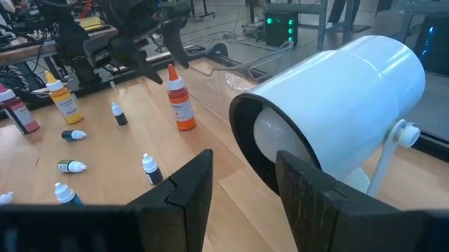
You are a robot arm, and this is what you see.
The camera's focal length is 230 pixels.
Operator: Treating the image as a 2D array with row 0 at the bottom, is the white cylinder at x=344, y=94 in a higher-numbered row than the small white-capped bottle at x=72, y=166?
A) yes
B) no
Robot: A) yes
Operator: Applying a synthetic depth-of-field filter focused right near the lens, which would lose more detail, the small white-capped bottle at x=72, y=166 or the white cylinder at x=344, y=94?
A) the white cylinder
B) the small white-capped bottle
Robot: B) the small white-capped bottle
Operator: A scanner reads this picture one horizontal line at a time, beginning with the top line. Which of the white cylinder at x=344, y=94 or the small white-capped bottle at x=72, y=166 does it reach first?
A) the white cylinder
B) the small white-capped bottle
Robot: A) the white cylinder
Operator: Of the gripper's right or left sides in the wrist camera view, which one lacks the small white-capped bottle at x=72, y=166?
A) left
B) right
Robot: B) right
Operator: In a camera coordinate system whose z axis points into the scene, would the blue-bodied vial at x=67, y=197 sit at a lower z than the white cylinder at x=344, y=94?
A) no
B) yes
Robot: A) no
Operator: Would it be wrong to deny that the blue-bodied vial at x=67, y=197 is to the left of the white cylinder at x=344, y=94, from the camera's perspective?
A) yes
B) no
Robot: A) yes
